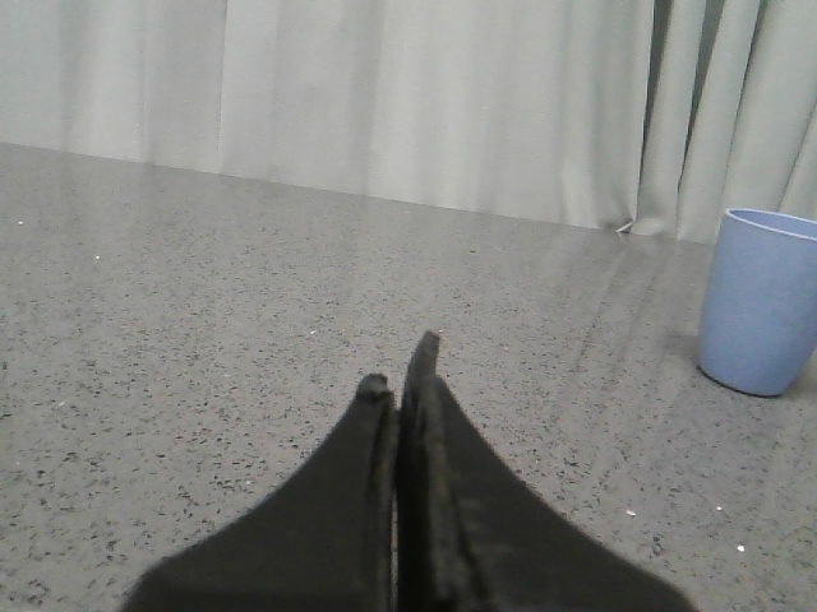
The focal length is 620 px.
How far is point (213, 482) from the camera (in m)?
0.25
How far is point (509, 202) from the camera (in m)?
0.79
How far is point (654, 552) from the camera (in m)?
0.25
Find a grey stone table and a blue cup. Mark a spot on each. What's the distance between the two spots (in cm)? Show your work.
Grey stone table: at (257, 358), depth ≈ 34.7 cm
Blue cup: at (762, 302), depth ≈ 37.1 cm
Gap across the image ≈ 29.3 cm
Depth gap = 37.1 − 34.7 = 2.4 cm
Straight-line distance = √(gap across the image² + depth gap²) = √(29.3² + 2.4²) = 29.4 cm
